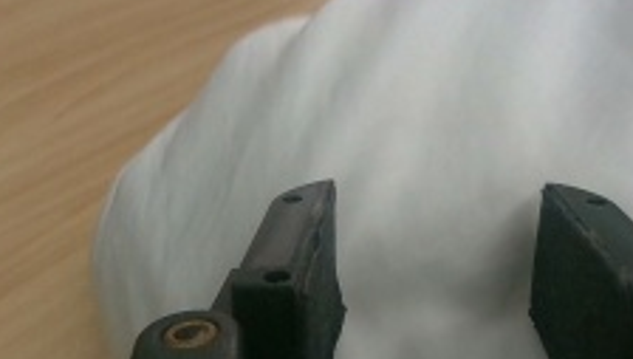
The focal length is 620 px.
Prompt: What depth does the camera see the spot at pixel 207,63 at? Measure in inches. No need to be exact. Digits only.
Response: 11

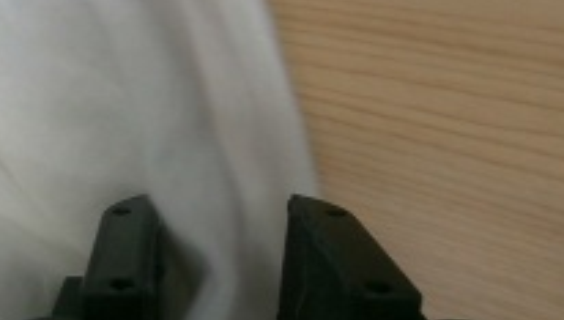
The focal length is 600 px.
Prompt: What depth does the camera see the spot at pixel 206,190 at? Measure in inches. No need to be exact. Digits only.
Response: 5

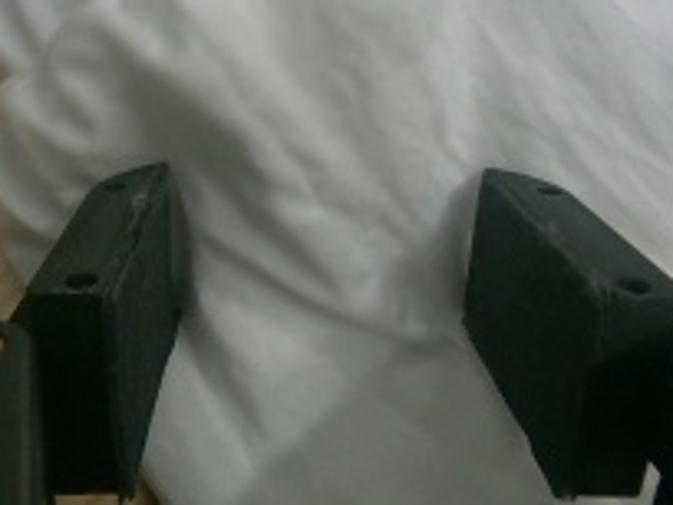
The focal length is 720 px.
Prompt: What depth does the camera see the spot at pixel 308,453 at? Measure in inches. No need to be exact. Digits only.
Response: 4

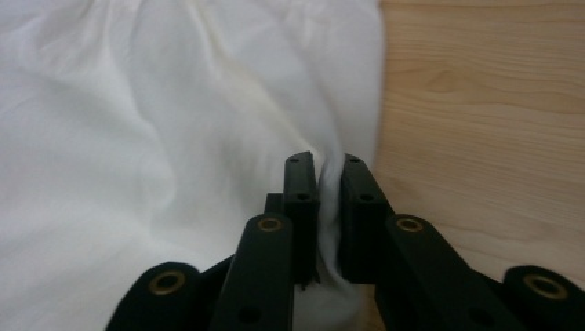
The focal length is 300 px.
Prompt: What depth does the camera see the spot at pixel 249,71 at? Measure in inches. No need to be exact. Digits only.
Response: 6

